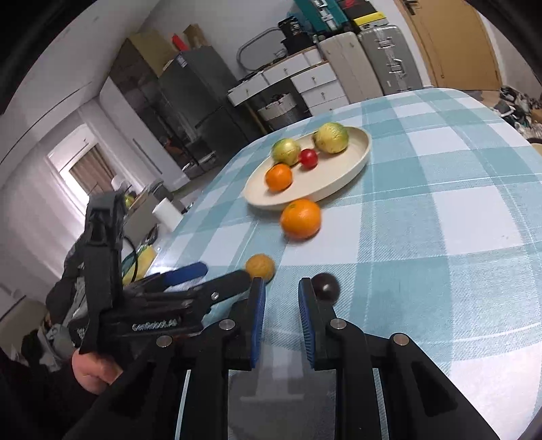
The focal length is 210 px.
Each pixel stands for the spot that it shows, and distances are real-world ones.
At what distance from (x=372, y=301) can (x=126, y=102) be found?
3.439 metres

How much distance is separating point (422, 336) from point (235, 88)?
2.044 meters

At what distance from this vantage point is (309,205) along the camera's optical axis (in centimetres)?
19.3

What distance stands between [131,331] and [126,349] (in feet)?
0.069

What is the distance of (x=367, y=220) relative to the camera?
18.2cm

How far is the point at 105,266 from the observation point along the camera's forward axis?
0.353 ft

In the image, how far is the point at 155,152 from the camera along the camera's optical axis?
2.547 meters

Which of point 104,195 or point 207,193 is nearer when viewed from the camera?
point 104,195

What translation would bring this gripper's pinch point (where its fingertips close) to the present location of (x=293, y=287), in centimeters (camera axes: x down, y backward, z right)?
(1.0, -4.6, 1.0)

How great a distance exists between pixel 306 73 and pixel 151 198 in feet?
4.850

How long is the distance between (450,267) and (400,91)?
1.658 metres

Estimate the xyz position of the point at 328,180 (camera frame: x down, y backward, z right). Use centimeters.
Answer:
(-6.9, -25.3, 6.1)

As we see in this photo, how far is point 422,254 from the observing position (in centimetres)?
13.0

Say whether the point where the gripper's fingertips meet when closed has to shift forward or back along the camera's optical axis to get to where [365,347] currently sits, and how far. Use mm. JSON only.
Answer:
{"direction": "back", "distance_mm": 67}

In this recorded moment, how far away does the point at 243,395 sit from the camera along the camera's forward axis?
0.123 meters

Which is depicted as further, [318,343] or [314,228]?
[314,228]

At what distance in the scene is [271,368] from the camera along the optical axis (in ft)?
0.431

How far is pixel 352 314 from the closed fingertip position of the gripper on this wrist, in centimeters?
5.2

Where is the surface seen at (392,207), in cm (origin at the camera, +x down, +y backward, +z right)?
(-2.6, -17.6, 10.5)

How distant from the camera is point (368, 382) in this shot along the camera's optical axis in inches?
1.83

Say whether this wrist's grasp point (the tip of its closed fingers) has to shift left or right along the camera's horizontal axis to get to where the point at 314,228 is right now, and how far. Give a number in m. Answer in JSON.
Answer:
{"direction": "right", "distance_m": 0.030}

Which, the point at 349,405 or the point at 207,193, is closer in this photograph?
the point at 349,405

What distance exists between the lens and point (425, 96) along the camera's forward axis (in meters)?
0.301

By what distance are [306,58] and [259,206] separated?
5.403 ft

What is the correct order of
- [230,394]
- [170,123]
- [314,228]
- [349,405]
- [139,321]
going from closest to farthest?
[349,405], [139,321], [230,394], [314,228], [170,123]

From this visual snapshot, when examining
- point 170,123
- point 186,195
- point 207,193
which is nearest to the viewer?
point 207,193

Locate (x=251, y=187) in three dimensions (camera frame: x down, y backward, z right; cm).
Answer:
(-7.4, -31.5, -4.5)
